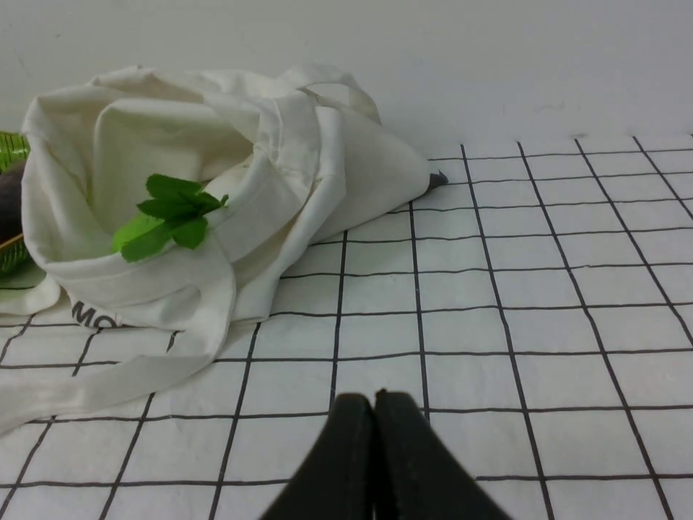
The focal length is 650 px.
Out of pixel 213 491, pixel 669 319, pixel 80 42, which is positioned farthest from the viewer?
pixel 80 42

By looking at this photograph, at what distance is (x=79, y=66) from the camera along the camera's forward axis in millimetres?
541

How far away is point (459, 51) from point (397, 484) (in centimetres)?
50.9

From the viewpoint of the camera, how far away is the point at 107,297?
36.9cm

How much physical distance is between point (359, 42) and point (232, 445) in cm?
34.9

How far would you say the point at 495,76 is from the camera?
0.555m

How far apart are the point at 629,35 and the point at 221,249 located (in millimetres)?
388

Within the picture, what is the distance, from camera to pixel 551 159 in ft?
1.838

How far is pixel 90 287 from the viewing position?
364mm

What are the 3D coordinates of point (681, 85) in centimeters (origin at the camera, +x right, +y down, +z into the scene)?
(28.6, -14.9, 56.6)

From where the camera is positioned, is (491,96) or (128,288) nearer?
(128,288)

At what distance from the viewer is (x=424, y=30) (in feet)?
1.735

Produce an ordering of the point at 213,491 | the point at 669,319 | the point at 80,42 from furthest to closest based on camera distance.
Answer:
the point at 80,42 > the point at 669,319 > the point at 213,491

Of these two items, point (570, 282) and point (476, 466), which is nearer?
point (476, 466)

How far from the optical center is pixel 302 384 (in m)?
0.348

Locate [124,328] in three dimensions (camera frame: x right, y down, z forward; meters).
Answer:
(-0.131, 0.041, 0.385)

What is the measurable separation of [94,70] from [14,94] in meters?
0.077

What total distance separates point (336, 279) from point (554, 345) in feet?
0.458

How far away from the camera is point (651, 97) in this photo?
57.3 centimetres

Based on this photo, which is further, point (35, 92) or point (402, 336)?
point (35, 92)

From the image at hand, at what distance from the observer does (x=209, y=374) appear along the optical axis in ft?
1.158

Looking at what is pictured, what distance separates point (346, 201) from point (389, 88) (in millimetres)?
154

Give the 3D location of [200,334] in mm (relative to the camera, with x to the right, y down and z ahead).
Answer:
(-84, 43, 374)
